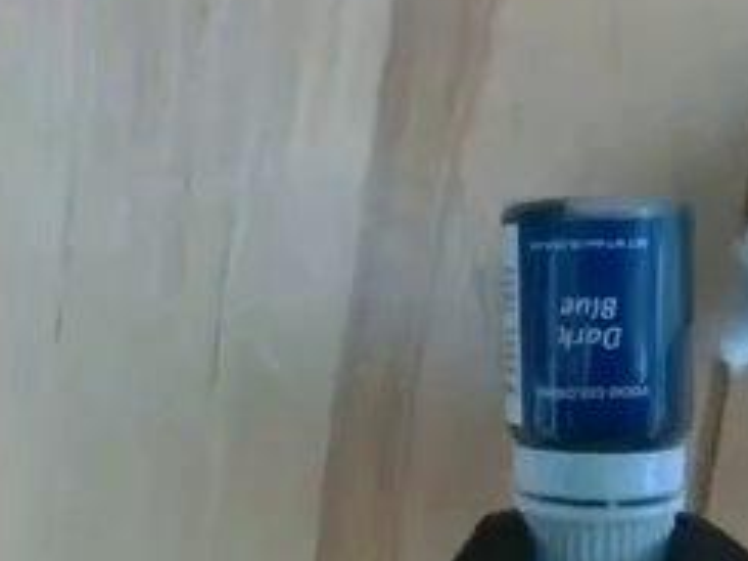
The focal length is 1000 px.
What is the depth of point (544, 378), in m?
0.10
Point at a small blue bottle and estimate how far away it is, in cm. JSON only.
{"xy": [596, 249], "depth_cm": 9.2}
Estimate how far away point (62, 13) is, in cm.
11.6
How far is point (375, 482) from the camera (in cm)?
12.1
